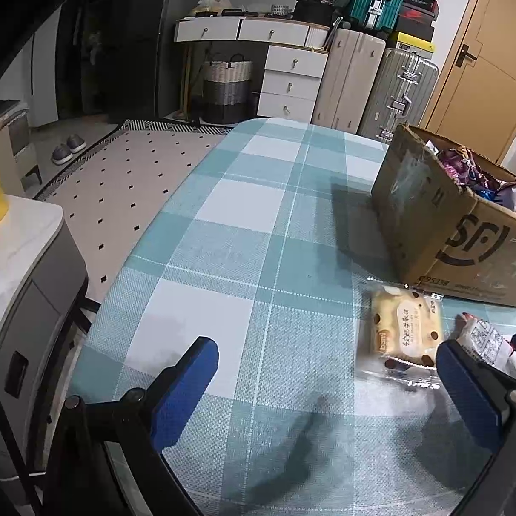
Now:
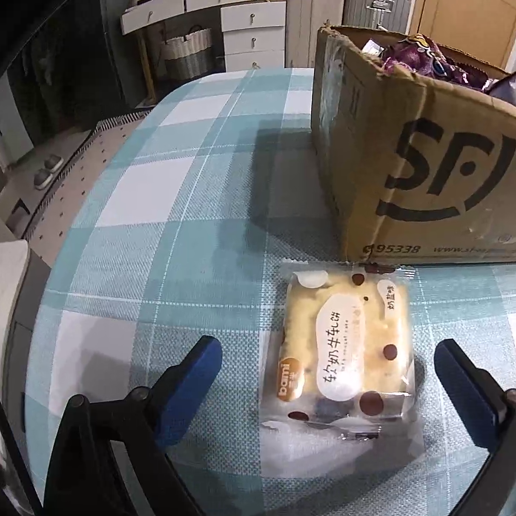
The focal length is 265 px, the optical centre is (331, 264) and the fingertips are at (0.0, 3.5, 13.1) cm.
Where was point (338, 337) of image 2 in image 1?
[408, 323]
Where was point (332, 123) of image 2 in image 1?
[409, 201]
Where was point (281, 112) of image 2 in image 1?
[345, 173]
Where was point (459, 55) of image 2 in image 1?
[484, 160]
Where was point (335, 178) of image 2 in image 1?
[407, 236]
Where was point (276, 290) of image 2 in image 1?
[362, 296]
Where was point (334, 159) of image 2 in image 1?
[408, 224]
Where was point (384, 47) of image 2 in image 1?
[438, 149]
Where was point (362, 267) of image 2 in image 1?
[414, 289]
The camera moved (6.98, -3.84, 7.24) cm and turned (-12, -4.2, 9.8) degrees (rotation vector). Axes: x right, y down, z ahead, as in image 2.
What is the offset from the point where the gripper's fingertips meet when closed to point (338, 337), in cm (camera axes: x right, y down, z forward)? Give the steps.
Match in image 1: (408, 323)
Lens distortion: small
Corrected for the turn = (408, 323) rotated by (12, 4.2, -9.8) degrees = (432, 252)
Parallax in x = 432 − 338 = 94 px
Pixels from centre = 432 − 331 = 101 px
Depth = (focal length × move right − pixels from centre × move ahead) ÷ parallax = (265 × 6.98 − 101 × 7.24) ÷ 94 = (1849.7 − 731.24) ÷ 94 = 1118.46 ÷ 94 = 11.9 cm
Right of the camera = (x − centre x) × depth ÷ focal length = (338 − 331) × 11.9 ÷ 265 = 0.3 cm
Down from the camera = (y − centre y) × depth ÷ focal length = (337 − 264) × 11.9 ÷ 265 = 3.3 cm
From the fingertips = (right, down, depth) − fingertips = (0.3, 3.3, 11.9) − (0.0, 3.5, 13.1) = (0.3, -0.2, -1.2) cm
Between the fingers? yes
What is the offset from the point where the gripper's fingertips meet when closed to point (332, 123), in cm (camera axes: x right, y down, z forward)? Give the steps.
Match in image 1: (409, 201)
Lens distortion: too large to triangulate
Depth ≈ 13.6 cm
Right of the camera ≈ 0.1 cm
Down from the camera ≈ -8.1 cm
From the fingertips = (right, down, depth) − fingertips = (0.1, -8.1, 13.6) − (0.0, 3.5, 13.1) = (0.1, -11.6, 0.5) cm
Between the fingers? no
